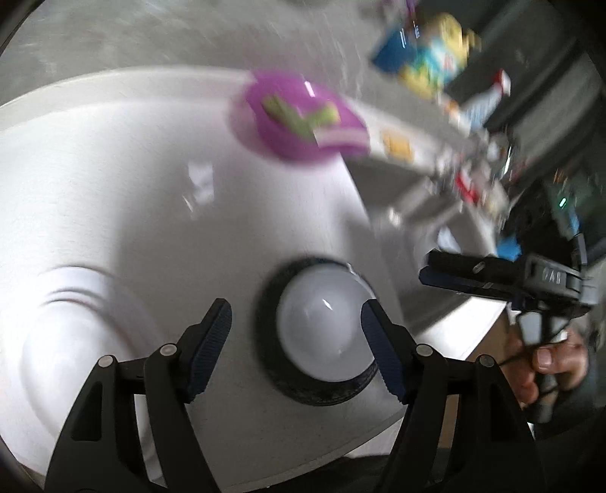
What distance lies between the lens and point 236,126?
1.365 ft

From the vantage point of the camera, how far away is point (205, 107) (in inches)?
15.56

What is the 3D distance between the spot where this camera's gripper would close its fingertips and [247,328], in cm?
16.8

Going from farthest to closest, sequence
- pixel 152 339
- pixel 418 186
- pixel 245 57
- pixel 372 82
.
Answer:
pixel 418 186 → pixel 372 82 → pixel 245 57 → pixel 152 339

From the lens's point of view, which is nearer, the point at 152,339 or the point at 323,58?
the point at 152,339

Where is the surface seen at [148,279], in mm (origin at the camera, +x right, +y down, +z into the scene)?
(-180, 41, 238)

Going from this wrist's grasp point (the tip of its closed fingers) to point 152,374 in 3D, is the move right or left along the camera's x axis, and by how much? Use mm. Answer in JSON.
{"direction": "left", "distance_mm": 49}

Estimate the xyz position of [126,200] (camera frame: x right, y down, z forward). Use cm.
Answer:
(-24.1, -6.3, 25.8)

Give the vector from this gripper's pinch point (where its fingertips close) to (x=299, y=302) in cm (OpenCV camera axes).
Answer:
(0.2, 4.0, 17.5)

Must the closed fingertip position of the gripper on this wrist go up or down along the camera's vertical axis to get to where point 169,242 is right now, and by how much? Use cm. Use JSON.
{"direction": "up", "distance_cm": 3.9}

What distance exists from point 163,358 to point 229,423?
0.22 meters

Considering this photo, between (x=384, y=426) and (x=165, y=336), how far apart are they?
1.170ft

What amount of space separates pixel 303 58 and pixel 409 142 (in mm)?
524

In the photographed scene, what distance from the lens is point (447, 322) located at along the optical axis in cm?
44.4

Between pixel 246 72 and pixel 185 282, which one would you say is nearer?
pixel 185 282

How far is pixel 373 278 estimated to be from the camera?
0.40 meters

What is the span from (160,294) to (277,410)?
7.94 inches

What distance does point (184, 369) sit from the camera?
6.6 centimetres

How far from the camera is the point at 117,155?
271 mm

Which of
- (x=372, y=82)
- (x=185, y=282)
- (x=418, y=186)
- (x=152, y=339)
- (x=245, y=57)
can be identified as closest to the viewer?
(x=152, y=339)

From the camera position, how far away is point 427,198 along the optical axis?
0.82 m

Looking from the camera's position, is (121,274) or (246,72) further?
(246,72)

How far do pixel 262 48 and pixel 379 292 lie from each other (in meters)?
0.50

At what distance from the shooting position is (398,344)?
81 mm

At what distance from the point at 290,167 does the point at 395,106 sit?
425 millimetres

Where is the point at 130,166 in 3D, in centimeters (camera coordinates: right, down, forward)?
(-26.0, -12.3, 27.8)

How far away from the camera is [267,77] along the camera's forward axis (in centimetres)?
38.6
